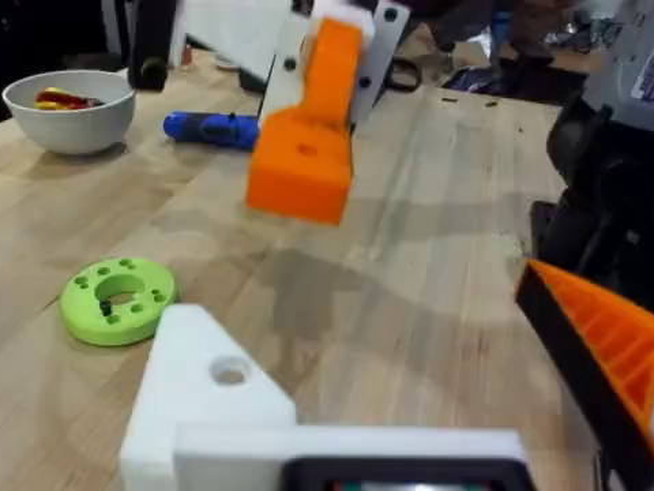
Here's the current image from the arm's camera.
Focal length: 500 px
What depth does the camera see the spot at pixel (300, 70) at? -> 280 millimeters.
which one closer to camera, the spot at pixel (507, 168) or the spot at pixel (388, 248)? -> The spot at pixel (388, 248).
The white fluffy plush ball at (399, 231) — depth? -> Not in this picture.
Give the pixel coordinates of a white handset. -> White handset not visible.
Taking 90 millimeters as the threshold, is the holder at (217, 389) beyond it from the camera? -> Yep.
